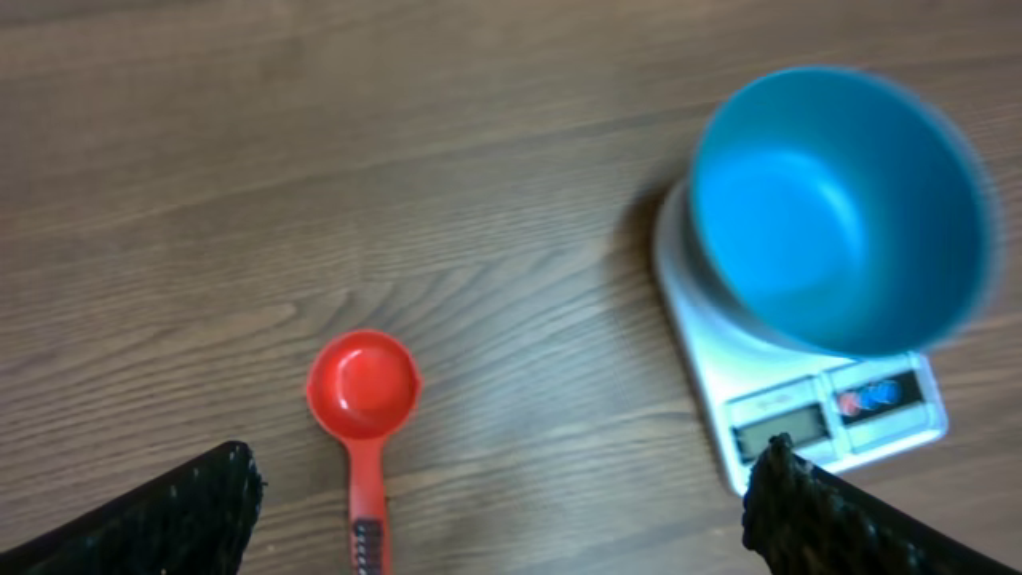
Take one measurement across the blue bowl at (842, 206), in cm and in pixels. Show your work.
Physical size ≈ 16.0 cm
Edge pixels: (832, 353), (855, 72)
Size in the image = √((855 − 832)² + (353 − 72)²) = 282 px
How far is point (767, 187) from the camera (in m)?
0.34
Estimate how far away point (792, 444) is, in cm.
32.4
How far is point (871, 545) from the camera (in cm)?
6.7
